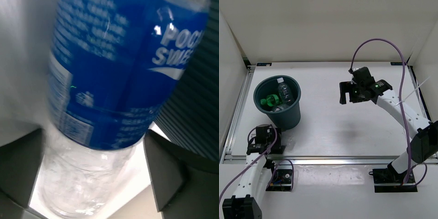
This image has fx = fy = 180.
distance between the surface at (x=56, y=114) and the blue label at (x=117, y=67)	4.2 cm
real distance the surface at (x=126, y=116) to the surface at (x=192, y=143)	7.8 cm
farther from lens, the surface at (x=63, y=37) or the surface at (x=103, y=139)	the surface at (x=103, y=139)
camera range to the blue label at (x=117, y=67)	7.0 cm
distance from camera to the surface at (x=126, y=116)	8.5 cm
the surface at (x=103, y=139) / the surface at (x=76, y=119) distance	1.7 cm
the surface at (x=76, y=119) vs the surface at (x=192, y=143) nearer camera	the surface at (x=76, y=119)
the surface at (x=151, y=101) camera distance	8.4 cm
